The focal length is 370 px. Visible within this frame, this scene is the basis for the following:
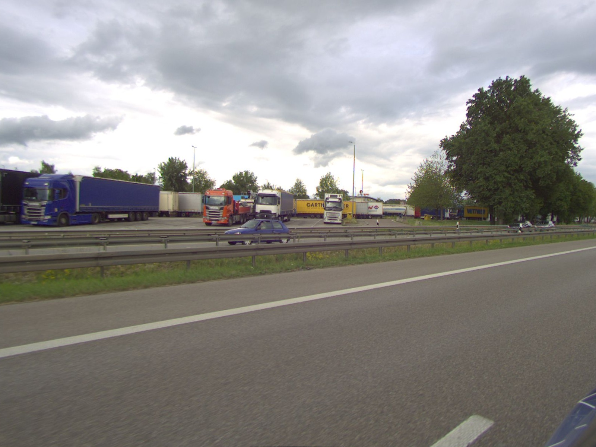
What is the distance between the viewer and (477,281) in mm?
8854

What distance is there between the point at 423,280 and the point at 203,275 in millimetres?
5345

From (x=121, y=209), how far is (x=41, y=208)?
892cm

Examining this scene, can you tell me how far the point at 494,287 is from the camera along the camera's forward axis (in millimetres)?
8257

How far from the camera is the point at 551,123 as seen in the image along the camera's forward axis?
174ft

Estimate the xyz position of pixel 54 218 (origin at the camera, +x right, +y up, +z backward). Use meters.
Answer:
(-18.14, 0.33, -27.38)

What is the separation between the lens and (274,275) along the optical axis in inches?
375

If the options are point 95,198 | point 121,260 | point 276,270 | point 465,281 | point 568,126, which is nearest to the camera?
point 121,260

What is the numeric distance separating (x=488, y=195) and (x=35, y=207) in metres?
60.7

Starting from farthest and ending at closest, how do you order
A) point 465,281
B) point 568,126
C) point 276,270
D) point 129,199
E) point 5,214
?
point 568,126 > point 129,199 > point 5,214 > point 276,270 > point 465,281

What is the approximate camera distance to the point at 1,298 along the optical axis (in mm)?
6294

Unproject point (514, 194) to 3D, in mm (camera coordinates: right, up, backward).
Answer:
(33907, 4325, -58255)

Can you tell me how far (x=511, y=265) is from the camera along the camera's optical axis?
12.2 m

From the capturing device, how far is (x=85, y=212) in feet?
104

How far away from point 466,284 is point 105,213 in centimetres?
3370

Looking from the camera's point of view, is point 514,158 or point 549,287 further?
point 514,158

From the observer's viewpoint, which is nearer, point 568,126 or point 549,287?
point 549,287

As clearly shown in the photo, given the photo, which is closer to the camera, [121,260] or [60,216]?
[121,260]

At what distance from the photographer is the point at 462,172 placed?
69.0m

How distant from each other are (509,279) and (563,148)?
5904 centimetres

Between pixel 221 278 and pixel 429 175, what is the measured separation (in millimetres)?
65355

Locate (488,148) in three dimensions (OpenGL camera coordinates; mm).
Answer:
(34106, 12947, -66516)

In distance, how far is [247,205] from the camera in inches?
1841
